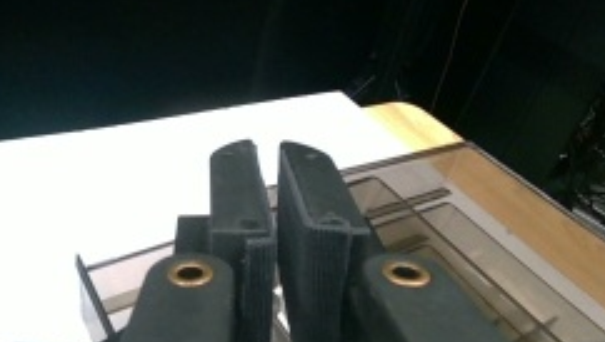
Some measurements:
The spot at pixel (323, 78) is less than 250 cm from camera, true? Yes
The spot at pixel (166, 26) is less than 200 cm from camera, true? Yes
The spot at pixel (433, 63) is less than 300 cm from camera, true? Yes
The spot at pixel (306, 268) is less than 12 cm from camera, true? Yes
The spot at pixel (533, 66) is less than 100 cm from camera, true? No
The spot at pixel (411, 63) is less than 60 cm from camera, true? No
